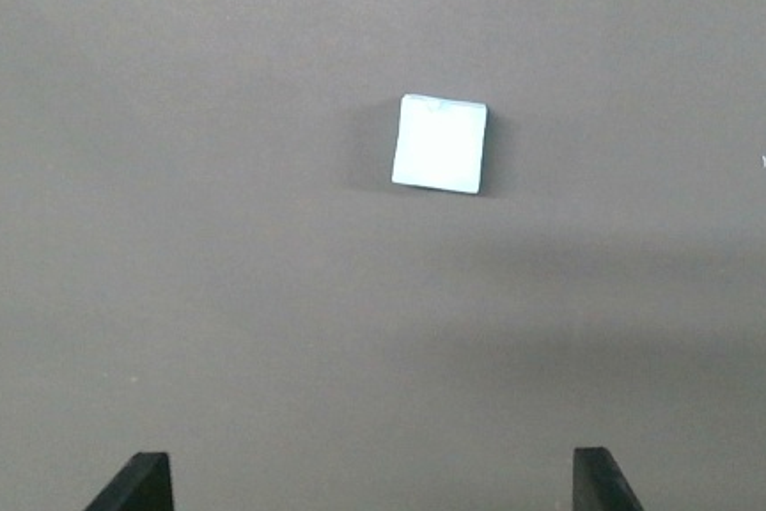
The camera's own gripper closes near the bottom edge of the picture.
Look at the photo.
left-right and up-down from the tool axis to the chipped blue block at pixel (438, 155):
2.5 cm to the right; 9.0 cm up.
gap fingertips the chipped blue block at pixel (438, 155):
36.9 cm.
